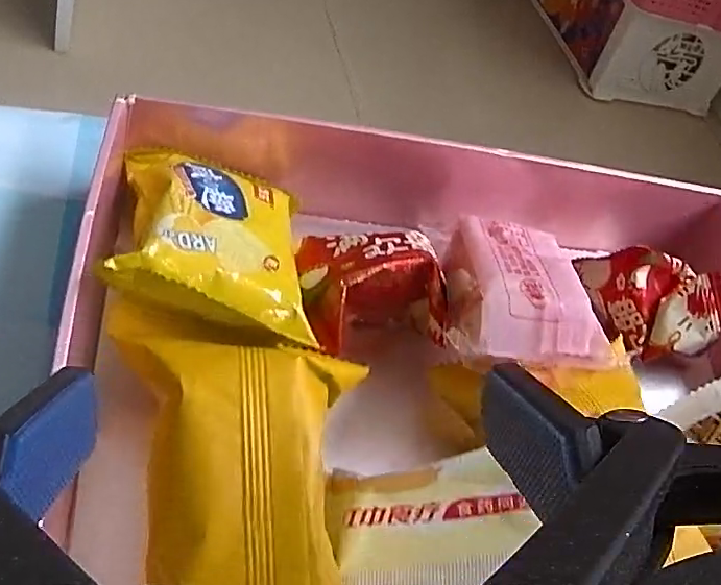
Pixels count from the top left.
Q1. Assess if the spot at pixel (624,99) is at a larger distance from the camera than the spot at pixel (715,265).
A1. Yep.

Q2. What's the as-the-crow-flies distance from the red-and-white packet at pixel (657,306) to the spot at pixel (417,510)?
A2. About 12.7 cm.

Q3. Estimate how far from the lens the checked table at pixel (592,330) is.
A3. This photo doesn't show any checked table.

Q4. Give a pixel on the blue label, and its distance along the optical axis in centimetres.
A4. (215,190), 24.1 cm

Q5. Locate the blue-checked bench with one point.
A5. I can't see the blue-checked bench here.

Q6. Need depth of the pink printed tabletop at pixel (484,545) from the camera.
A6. I can't see the pink printed tabletop here.

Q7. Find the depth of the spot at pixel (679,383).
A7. About 28.2 cm.

